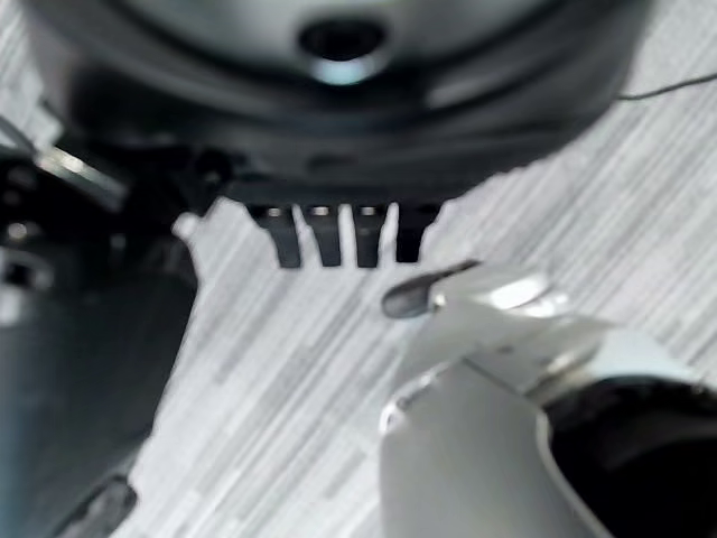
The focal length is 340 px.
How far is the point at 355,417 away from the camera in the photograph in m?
0.630

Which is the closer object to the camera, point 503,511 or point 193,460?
point 503,511

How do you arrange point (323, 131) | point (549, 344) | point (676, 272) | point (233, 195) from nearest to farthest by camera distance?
point (323, 131) < point (233, 195) < point (549, 344) < point (676, 272)

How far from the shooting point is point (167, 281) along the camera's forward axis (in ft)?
0.234

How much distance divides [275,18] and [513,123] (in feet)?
0.128

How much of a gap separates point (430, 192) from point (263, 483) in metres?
0.765

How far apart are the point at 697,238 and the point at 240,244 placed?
79.6cm

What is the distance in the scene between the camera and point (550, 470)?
0.114 metres

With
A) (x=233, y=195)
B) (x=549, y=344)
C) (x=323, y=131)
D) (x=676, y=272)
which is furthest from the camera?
(x=676, y=272)

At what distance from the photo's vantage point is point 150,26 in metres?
0.042

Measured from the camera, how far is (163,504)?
0.723 metres

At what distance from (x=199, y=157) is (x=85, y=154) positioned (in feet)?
0.062

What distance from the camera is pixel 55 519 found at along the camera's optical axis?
6.1cm

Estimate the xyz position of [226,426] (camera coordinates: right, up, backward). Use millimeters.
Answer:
(-260, -290, -671)

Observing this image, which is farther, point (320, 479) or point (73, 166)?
point (320, 479)

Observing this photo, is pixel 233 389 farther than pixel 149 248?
Yes

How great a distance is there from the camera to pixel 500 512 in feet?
0.364

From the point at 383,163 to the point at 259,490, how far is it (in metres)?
0.788

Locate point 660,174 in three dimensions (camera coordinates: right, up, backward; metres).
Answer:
(0.514, 0.181, -0.571)

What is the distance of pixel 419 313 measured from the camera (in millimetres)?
553

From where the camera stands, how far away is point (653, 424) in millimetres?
123

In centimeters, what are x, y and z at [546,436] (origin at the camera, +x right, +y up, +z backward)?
(7.1, -5.9, -12.8)

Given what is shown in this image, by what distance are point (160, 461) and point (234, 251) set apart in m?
0.480
